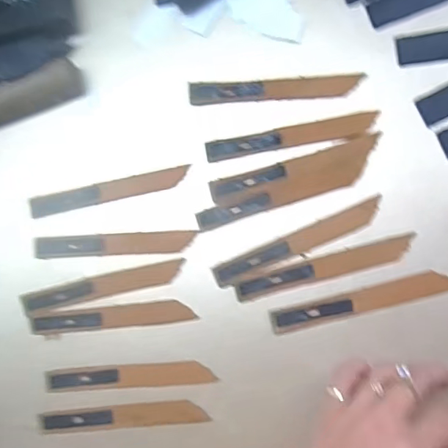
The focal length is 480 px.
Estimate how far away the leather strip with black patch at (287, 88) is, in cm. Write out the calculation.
Edge pixels: (188, 95), (359, 85)
Actual span ≈ 12.5 cm
Span in pixels = √((359 − 188)² + (95 − 85)²) = 171 px
Depth = focal length × actual span ÷ span in pixels = 480 × 12.5 ÷ 171 = 35.1 cm
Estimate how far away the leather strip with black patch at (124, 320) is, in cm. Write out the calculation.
Edge pixels: (30, 326), (192, 310)
Actual span ≈ 12.0 cm
Span in pixels = √((192 − 30)² + (326 − 310)²) = 163 px
Depth = focal length × actual span ÷ span in pixels = 480 × 12.0 ÷ 163 = 35.3 cm
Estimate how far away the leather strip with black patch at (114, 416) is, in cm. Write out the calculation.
Edge pixels: (39, 422), (203, 410)
Actual span ≈ 11.9 cm
Span in pixels = √((203 − 39)² + (422 − 410)²) = 164 px
Depth = focal length × actual span ÷ span in pixels = 480 × 11.9 ÷ 164 = 34.8 cm
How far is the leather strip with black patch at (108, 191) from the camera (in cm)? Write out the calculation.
Edge pixels: (29, 210), (186, 175)
Actual span ≈ 12.2 cm
Span in pixels = √((186 − 29)² + (210 − 175)²) = 161 px
Depth = focal length × actual span ÷ span in pixels = 480 × 12.2 ÷ 161 = 36.4 cm
